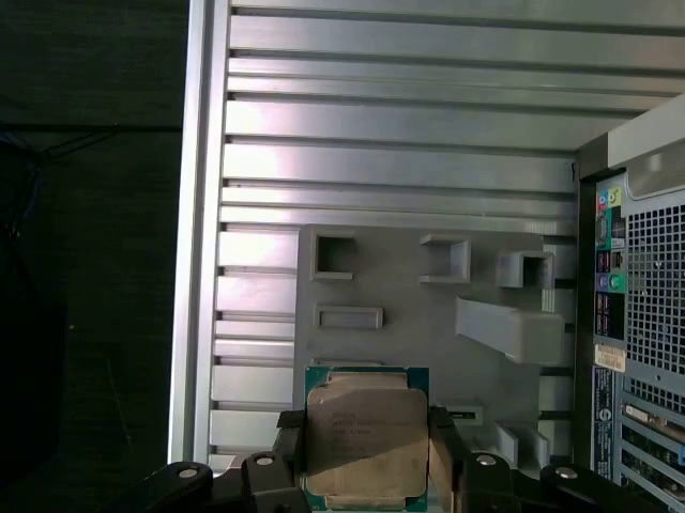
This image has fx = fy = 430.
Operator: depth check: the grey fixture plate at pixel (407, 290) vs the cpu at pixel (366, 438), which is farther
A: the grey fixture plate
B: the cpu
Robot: A
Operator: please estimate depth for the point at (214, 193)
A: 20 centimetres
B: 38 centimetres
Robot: B
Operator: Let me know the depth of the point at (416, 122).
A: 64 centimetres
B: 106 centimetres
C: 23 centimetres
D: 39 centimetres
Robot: D
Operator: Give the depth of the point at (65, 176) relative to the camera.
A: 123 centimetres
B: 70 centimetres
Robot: A
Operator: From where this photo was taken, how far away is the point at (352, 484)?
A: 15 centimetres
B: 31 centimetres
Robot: A
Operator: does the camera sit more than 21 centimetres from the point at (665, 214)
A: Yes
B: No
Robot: A
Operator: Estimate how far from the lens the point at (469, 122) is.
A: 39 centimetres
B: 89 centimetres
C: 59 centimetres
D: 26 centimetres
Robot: A
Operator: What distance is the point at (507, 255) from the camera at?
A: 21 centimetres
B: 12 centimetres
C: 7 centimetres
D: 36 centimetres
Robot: D
